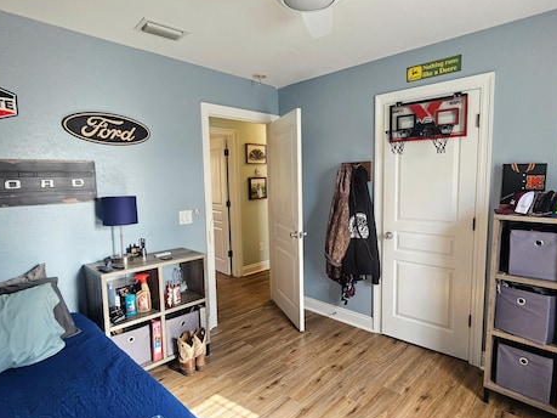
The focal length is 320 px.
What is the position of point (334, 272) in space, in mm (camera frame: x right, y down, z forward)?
(519, 580, 2907)

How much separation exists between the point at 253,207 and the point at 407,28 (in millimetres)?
3204

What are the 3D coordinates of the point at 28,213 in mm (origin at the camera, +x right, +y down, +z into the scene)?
(-1595, 26, 2179)

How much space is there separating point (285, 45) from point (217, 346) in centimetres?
250

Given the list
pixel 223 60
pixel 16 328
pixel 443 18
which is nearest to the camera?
pixel 16 328

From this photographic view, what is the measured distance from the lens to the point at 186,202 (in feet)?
9.52

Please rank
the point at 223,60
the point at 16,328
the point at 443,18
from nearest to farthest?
the point at 16,328 < the point at 443,18 < the point at 223,60

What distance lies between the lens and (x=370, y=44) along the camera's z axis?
2.38 meters

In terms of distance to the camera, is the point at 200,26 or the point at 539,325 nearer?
the point at 539,325

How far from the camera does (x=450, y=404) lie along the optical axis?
1.96m

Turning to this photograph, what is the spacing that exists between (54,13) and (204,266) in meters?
1.92

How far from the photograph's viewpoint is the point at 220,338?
2.94 m

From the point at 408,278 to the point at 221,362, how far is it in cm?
166

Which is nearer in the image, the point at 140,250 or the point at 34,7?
the point at 34,7

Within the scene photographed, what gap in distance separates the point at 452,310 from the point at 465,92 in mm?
1640

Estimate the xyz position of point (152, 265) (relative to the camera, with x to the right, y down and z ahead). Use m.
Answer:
(-0.88, 0.40, 2.34)

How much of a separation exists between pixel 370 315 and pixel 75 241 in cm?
247

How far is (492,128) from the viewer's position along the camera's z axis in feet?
6.99

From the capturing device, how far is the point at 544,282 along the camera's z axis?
171 cm

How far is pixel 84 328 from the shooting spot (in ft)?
6.59

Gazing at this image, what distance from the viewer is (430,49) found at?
238cm

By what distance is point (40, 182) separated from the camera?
7.24 feet
